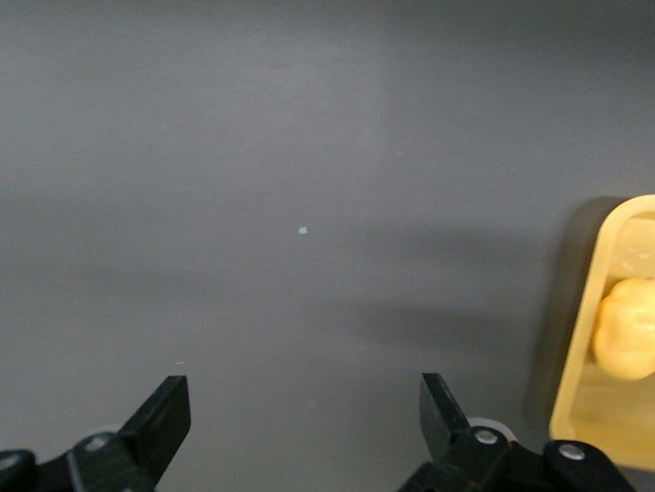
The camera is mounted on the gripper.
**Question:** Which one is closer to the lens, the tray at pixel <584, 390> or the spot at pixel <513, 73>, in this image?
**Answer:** The spot at pixel <513, 73>.

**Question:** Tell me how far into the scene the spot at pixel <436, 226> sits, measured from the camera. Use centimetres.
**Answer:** ~38.3 centimetres.

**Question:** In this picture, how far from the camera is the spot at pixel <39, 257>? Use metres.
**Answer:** ~0.453 metres.

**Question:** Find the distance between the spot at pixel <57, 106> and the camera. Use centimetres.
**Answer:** ~40.7 centimetres.

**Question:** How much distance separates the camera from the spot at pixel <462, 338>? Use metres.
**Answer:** ~0.406 metres.

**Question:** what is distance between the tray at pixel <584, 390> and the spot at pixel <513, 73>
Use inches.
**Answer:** ~12.4 inches.

